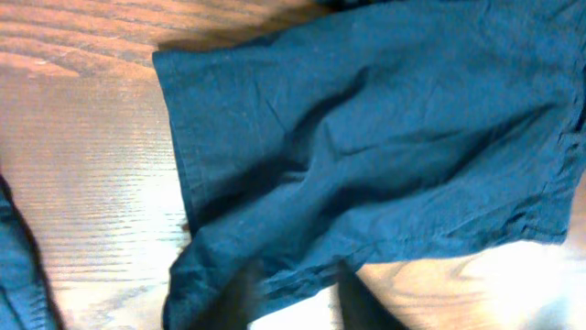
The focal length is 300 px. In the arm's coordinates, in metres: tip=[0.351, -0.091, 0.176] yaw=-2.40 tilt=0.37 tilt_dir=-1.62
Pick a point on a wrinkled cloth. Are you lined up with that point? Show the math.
Wrinkled cloth: at (25, 311)
Where the gripper would land: (241, 164)
Error right in the image ≈ -0.174 m
Error up in the image ≈ -0.113 m
Image right, in the arm's axes = (cos(yaw), sin(yaw)) = (cos(-2.40), sin(-2.40)) = (-0.737, -0.675)
Image up, in the arm's axes = (-sin(yaw), cos(yaw)) = (0.675, -0.737)
Move = error right * image right + error up * image up = -0.174 * (-0.737, -0.675) + (-0.113) * (0.675, -0.737) = (0.052, 0.201) m
New position = tip + move = (0.351, -0.091) + (0.052, 0.201) = (0.403, 0.110) m
Distance to move = sqrt(0.052^2 + 0.201^2) = 0.208 m
Lined up (within 0.02 m)? 0.208 >= 0.02, so no
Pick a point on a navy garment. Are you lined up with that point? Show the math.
Navy garment: at (379, 133)
Where the gripper would land: (241, 164)
Error right in the image ≈ 0.123 m
Error up in the image ≈ 0.028 m
Image right, in the arm's axes = (cos(yaw), sin(yaw)) = (cos(-2.40), sin(-2.40)) = (-0.737, -0.675)
Image up, in the arm's axes = (-sin(yaw), cos(yaw)) = (0.675, -0.737)
Move = error right * image right + error up * image up = 0.123 * (-0.737, -0.675) + 0.028 * (0.675, -0.737) = (-0.072, -0.104) m
New position = tip + move = (0.351, -0.091) + (-0.072, -0.104) = (0.279, -0.195) m
Distance to move = sqrt((-0.072)^2 + (-0.104)^2) = 0.126 m
Lined up (within 0.02 m)? 0.126 >= 0.02, so no
